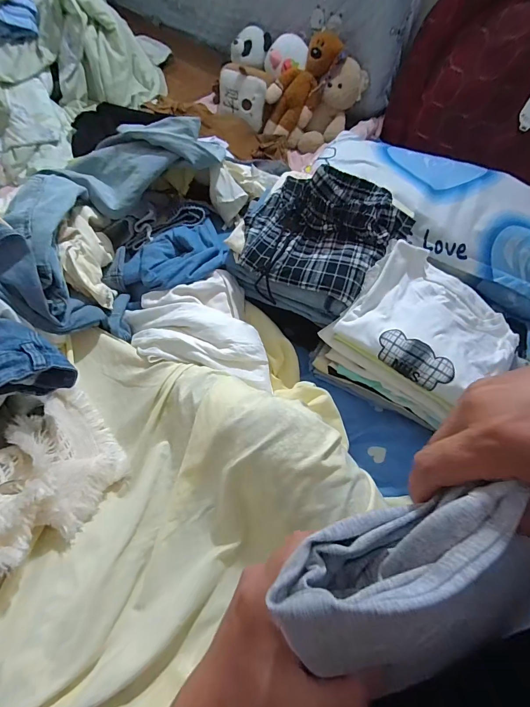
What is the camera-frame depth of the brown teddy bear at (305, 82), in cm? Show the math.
Edges: (323, 30), (272, 136)
Real size parallel to the image plane: about 35.1 cm
Size in pixels = sqrt((323 - 272)^2 + (136 - 30)^2) = 118 px
Focal length: about 340 px
Distance from the camera = focal length * real size / size in pixels = 340 * 35.1 / 118 = 101.1 cm
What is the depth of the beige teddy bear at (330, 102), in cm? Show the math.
Edges: (360, 65), (302, 154)
Real size parallel to the image plane: about 32.8 cm
Size in pixels = sqrt((360 - 302)^2 + (154 - 65)^2) = 106 px
Distance from the camera = focal length * real size / size in pixels = 340 * 32.8 / 106 = 105.2 cm
